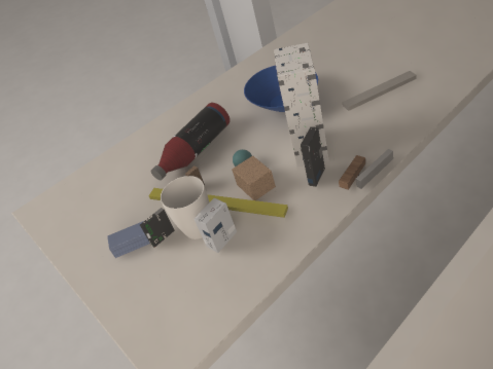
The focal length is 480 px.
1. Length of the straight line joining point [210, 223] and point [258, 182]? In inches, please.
approximately 5.6 in
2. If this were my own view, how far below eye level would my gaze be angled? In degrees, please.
approximately 44°
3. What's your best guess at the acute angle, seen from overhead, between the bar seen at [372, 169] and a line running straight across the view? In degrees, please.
approximately 41°
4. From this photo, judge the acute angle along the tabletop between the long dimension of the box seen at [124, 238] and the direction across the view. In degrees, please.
approximately 19°
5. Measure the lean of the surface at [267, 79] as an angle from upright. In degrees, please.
approximately 44°
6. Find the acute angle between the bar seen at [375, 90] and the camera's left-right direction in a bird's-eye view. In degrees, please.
approximately 24°
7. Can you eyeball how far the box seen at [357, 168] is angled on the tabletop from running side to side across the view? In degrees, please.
approximately 54°
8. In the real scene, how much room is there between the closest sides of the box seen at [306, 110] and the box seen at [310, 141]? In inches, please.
approximately 0.4 in
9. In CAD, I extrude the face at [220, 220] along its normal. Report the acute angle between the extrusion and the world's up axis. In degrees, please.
approximately 90°
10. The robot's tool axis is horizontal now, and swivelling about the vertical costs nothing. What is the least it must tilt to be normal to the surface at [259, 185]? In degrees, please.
approximately 1°
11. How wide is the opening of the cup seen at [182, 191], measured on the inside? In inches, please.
approximately 3.0 in
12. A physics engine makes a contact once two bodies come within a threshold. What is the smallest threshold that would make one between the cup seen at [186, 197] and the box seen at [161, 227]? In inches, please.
approximately 0.4 in
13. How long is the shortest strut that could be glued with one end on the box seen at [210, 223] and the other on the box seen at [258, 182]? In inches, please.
approximately 3.0 in
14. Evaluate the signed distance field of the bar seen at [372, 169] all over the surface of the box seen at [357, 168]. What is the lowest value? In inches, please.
approximately 0.4 in
